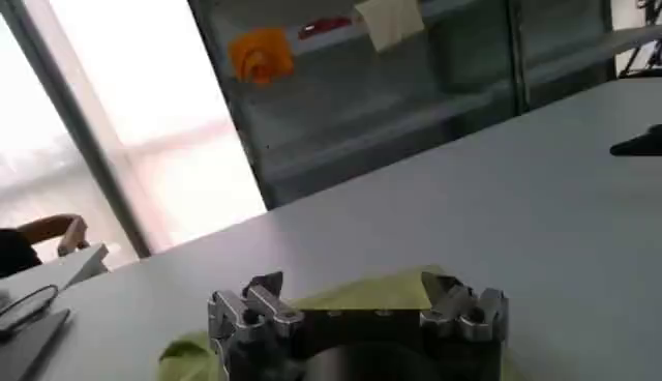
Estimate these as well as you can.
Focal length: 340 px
**Question:** To pick up the fabric at (261, 55), how wide is it across in m? Just the number.
**Answer:** 0.175

**Question:** Which is closest to the camera between the green cloth and the fabric at (261, 55)?
**Answer:** green cloth

**Question:** Not the pixel distance, the real one: how far is the green cloth at (394, 291) from the fabric at (261, 55) in m? Just the number.
**Answer:** 0.921

